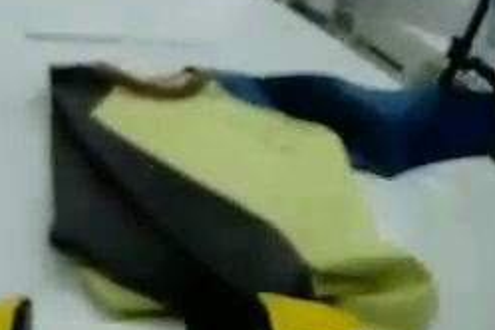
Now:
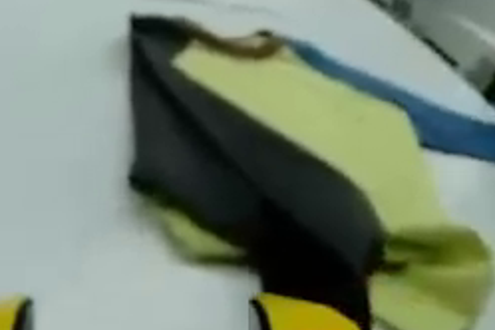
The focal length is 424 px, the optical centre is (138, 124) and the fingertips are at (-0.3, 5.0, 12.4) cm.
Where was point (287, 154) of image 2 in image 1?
[205, 200]
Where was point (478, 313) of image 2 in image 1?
out of view
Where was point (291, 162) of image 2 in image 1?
[209, 208]
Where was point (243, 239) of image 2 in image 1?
[162, 292]
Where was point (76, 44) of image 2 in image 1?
[1, 94]
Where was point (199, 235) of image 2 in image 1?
[119, 291]
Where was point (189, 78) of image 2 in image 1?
[107, 130]
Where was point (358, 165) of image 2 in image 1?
[284, 202]
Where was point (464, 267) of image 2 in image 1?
[402, 293]
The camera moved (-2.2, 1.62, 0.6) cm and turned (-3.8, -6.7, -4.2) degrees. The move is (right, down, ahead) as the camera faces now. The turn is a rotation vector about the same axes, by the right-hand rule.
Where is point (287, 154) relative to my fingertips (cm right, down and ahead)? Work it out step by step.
In image 1: (205, 200)
Lens distortion: too large to triangulate
Estimated depth ≈ 23.5 cm
Right of the camera ≈ 8.6 cm
Down from the camera ≈ 1.7 cm
From the fingertips = (right, down, depth) - fingertips = (8.6, 1.7, 23.5) - (-0.3, 5.0, 12.4) = (8.9, -3.3, 11.1) cm
Between the fingers? no
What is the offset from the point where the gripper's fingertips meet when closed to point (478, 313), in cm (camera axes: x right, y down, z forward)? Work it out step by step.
In image 1: out of view, so can't triangulate
Estimated depth ≈ 19.1 cm
Right of the camera ≈ 22.5 cm
Down from the camera ≈ 12.5 cm
From the fingertips = (right, down, depth) - fingertips = (22.5, 12.5, 19.1) - (-0.3, 5.0, 12.4) = (22.8, 7.5, 6.7) cm
Between the fingers? no
